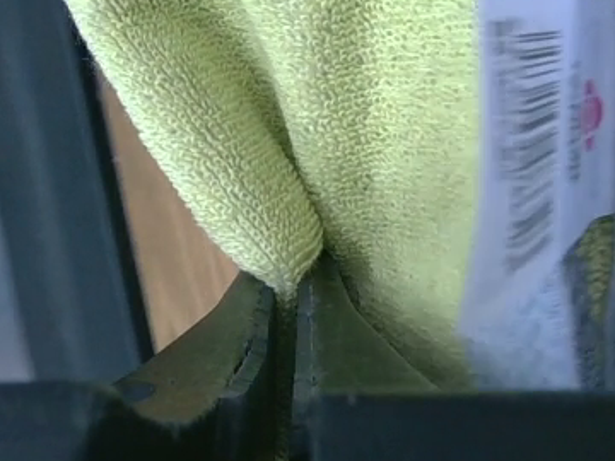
In this image, the depth of the white barcode label at (545, 156) is roughly 0.079 m.
Looking at the spot at pixel (188, 338) and the spot at pixel (441, 366), the one further back is the spot at pixel (441, 366).
The vector from the spot at pixel (427, 52) to the white barcode label at (545, 156) has a length of 0.041 m.
The depth of the spot at pixel (246, 398) is 0.072 m.
The segment joining the spot at pixel (23, 263) and the spot at pixel (441, 366) has a length of 0.266 m.
